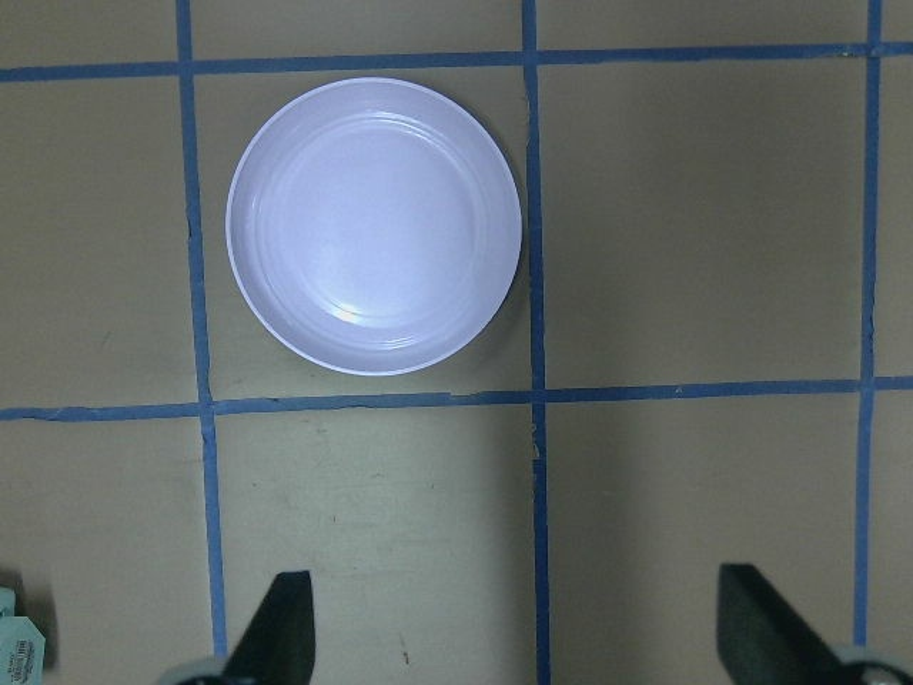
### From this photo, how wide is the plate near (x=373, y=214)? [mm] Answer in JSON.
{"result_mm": 202}

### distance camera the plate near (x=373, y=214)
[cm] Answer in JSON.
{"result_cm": 47.0}

